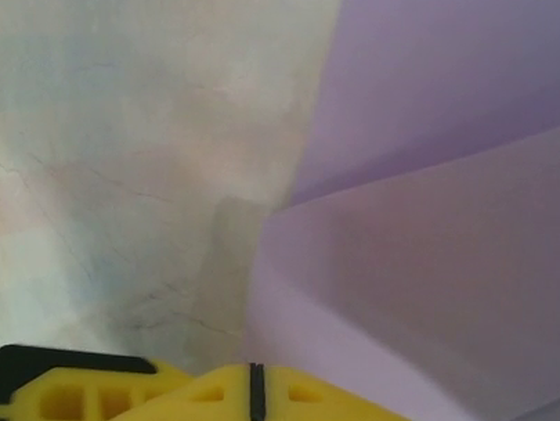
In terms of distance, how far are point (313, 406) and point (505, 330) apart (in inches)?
1.38

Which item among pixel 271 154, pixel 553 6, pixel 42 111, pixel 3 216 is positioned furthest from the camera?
pixel 3 216

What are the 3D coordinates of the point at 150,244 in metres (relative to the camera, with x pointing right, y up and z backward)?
(-0.038, -0.010, -0.157)

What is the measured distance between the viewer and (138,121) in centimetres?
14.5

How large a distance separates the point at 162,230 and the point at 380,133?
7.7 cm

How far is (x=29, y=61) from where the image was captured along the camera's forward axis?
0.601 feet

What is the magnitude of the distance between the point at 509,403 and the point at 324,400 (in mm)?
35

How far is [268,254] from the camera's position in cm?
12.3

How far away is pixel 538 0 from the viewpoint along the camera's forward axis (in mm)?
74

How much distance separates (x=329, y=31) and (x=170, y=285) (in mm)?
88

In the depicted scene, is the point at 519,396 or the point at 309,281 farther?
the point at 309,281

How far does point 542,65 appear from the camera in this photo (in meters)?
0.076

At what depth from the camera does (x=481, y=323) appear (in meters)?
0.092

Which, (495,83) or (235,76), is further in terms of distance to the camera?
(235,76)

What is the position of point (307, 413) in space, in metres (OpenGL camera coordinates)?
(0.004, -0.027, -0.074)

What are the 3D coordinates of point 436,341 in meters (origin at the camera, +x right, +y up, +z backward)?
(0.028, -0.023, -0.099)

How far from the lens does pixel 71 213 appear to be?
7.41 inches

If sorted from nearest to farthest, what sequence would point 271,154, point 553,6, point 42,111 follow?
point 553,6 < point 271,154 < point 42,111

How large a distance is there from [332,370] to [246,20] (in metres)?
0.076

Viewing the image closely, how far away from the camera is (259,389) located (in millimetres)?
81

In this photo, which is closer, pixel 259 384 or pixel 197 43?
pixel 259 384

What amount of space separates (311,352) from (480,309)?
0.042m

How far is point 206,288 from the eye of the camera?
0.143 meters
